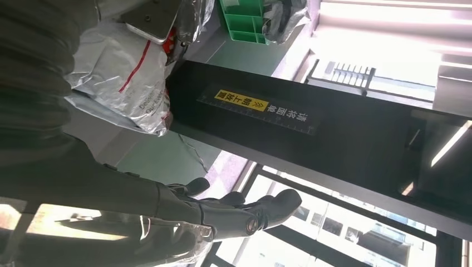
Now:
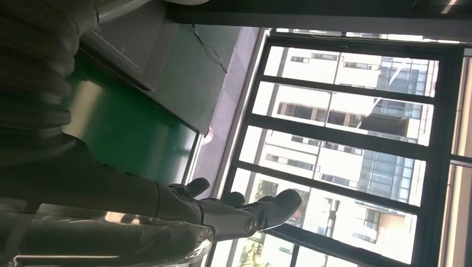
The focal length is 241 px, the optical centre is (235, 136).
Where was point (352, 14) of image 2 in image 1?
[328, 173]
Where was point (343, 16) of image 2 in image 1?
[317, 172]
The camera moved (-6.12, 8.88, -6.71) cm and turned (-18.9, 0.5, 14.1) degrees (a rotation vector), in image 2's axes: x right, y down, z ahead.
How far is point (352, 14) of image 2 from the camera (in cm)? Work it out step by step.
In image 1: (328, 173)
Lens distortion: small
With the camera's turn undone = (328, 173) rotated by (18.9, -0.5, -14.1) degrees = (324, 69)
Disparity in y = 69 - 14 = 55 px
Pixels from centre = 69 - 136 = -67 px
Depth = (focal length · move down - pixels from centre · move ahead) / disparity = (241 · 8.88 - (-67) · (-6.71)) / 55 = (2140.08 - 449.57) / 55 = 1690.51 / 55 = 30.7 cm
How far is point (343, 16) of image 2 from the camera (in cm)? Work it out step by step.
In image 1: (317, 172)
Lens distortion: small
With the camera's turn undone = (317, 172) rotated by (18.9, -0.5, -14.1) degrees = (313, 71)
Disparity in y = 71 - 16 = 55 px
Pixels from centre = 71 - 136 = -65 px
Depth = (focal length · move down - pixels from centre · move ahead) / disparity = (241 · 8.88 - (-65) · (-6.71)) / 55 = (2140.08 - 436.15) / 55 = 1703.93 / 55 = 31.0 cm
